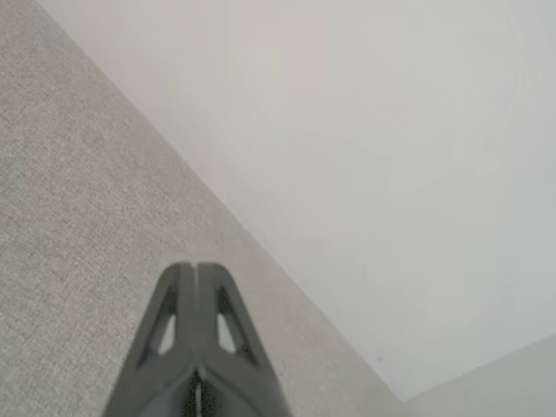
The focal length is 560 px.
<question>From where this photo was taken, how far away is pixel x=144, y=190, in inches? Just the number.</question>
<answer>14.6</answer>
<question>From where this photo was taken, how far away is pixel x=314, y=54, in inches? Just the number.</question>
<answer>24.3</answer>
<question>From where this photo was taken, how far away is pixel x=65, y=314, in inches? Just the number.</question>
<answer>9.6</answer>
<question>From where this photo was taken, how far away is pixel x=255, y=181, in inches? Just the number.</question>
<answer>27.4</answer>
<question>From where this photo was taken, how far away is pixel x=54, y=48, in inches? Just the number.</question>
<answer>15.4</answer>
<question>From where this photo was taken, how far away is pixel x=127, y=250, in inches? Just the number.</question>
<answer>12.2</answer>
